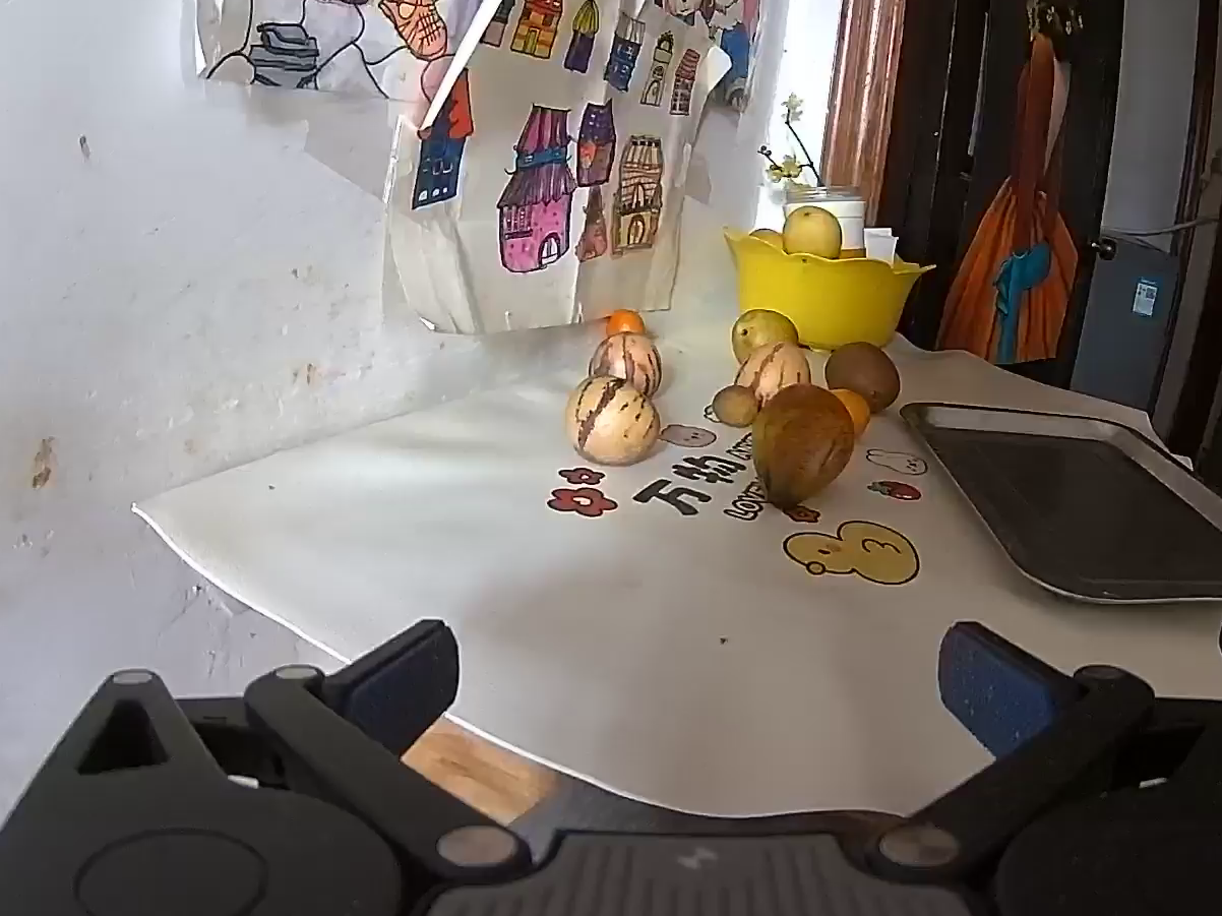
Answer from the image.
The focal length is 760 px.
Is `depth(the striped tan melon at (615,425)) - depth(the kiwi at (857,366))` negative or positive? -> negative
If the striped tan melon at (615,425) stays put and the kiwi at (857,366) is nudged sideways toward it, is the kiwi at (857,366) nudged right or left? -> left
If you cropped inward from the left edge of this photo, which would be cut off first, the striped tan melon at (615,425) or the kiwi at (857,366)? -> the striped tan melon
